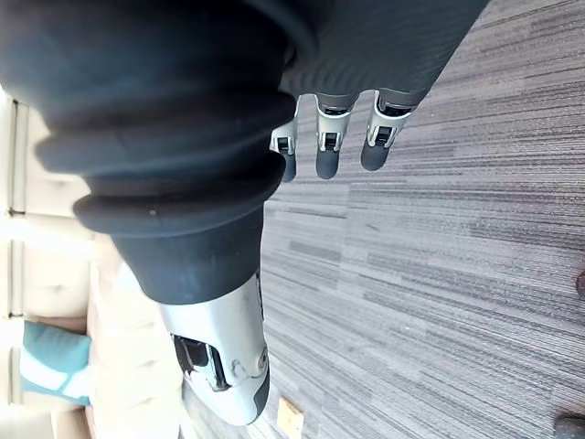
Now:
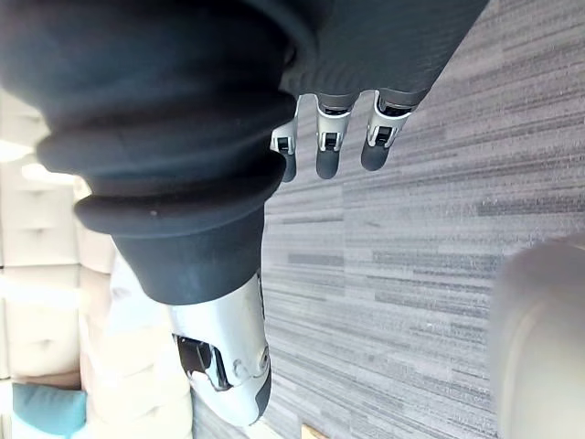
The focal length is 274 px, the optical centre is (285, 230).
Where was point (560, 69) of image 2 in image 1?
[575, 107]
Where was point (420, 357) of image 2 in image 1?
[394, 355]
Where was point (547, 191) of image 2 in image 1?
[538, 224]
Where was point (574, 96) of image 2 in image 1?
[582, 136]
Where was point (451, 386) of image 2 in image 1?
[416, 386]
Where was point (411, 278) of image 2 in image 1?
[399, 283]
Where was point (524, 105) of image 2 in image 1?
[533, 136]
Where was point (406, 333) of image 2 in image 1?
[385, 332]
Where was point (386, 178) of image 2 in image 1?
[392, 185]
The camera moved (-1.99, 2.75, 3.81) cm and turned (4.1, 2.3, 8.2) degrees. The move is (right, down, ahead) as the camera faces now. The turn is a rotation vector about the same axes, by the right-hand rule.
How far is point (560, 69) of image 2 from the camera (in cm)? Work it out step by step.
Match in image 1: (575, 107)
Lens distortion: too large to triangulate
Depth ≈ 43.1 cm
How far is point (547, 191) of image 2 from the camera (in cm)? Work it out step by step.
Match in image 1: (538, 224)
Lens distortion: small
With the camera's turn undone = (538, 224) rotated by (-4.1, -2.3, -8.2) degrees = (516, 210)
Shift in x = 516 - 547 = -31 px
Pixels from centre = 516 - 285 = 231 px
Depth = (focal length * move right - pixels from centre * move ahead) / shift = (274 * (-1.99) - 231 * 3.81) / (-31) = (-545.26 - 880.11) / (-31) = -1425.37 / (-31) = 46.0 cm
